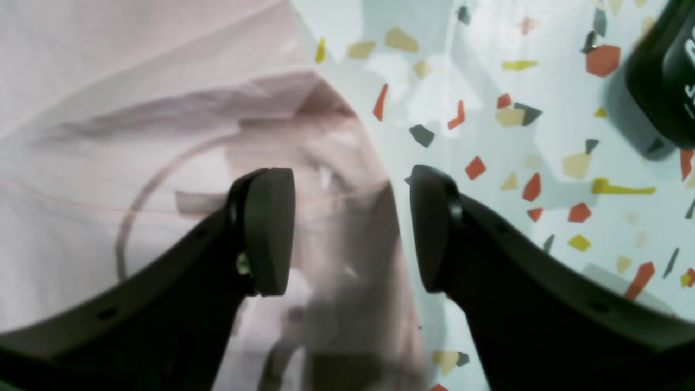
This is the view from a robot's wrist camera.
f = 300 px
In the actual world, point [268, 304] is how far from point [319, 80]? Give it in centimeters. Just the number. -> 10.1
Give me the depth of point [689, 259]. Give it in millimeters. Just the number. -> 138
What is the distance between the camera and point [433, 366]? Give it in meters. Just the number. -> 0.147
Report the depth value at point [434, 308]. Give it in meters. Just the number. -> 0.140
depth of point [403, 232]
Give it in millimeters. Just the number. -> 131
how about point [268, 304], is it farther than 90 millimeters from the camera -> Yes.
